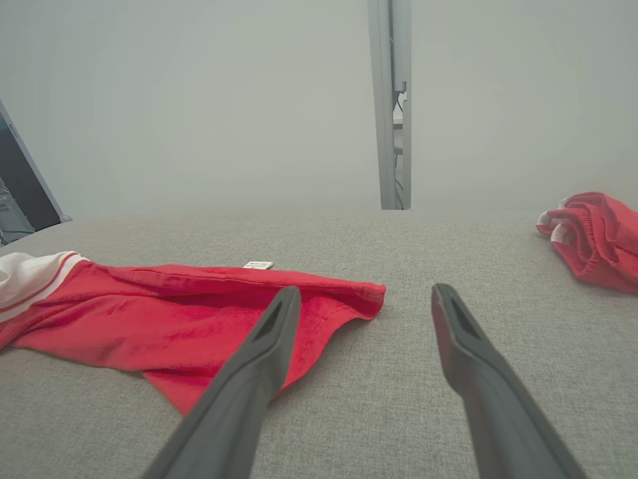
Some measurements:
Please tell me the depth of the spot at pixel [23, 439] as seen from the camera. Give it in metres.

0.220 metres.

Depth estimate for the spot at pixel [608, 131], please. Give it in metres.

0.549 metres.

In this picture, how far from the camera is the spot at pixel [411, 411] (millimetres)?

182 millimetres.

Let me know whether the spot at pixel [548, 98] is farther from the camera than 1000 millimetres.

No.

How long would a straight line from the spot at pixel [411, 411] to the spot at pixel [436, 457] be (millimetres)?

26 millimetres.

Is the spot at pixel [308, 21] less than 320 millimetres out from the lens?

No.

